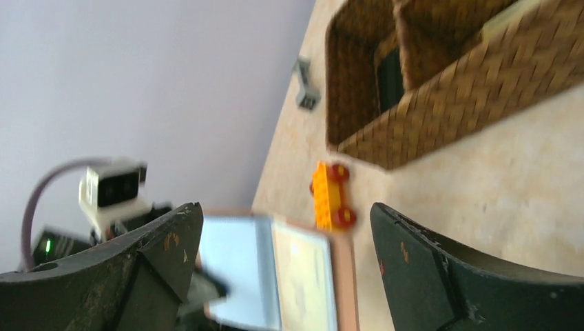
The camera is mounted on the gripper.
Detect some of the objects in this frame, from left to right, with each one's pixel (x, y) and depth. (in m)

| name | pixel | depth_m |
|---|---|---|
| open book | [277, 274] | 0.232 |
| yellow object | [328, 198] | 0.374 |
| yellow toy car | [332, 213] | 0.364 |
| brown divided box | [342, 254] | 0.188 |
| dark green object | [391, 89] | 0.339 |
| brown divided box | [460, 79] | 0.190 |

